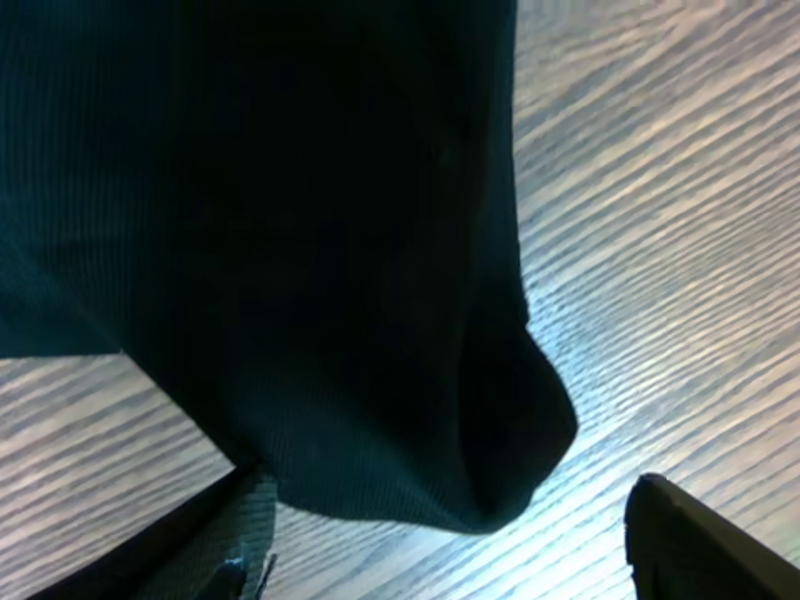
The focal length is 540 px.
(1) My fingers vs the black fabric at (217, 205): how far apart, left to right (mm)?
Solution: 36 millimeters left to line up with the black fabric at (217, 205).
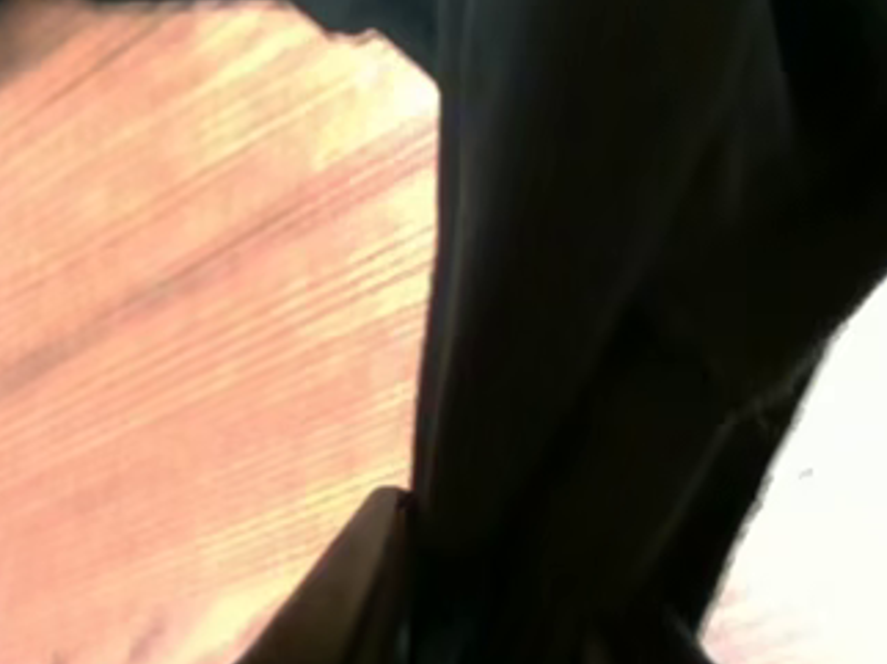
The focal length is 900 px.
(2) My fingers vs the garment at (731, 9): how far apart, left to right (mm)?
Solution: 42 millimeters right to line up with the garment at (731, 9).
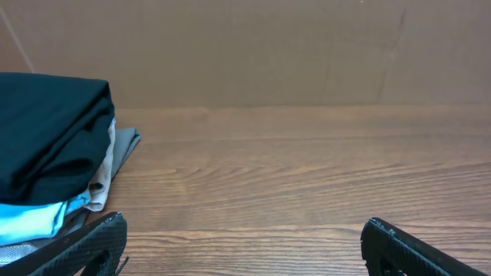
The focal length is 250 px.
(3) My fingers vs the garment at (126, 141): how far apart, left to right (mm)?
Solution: 204 millimeters left to line up with the garment at (126, 141).
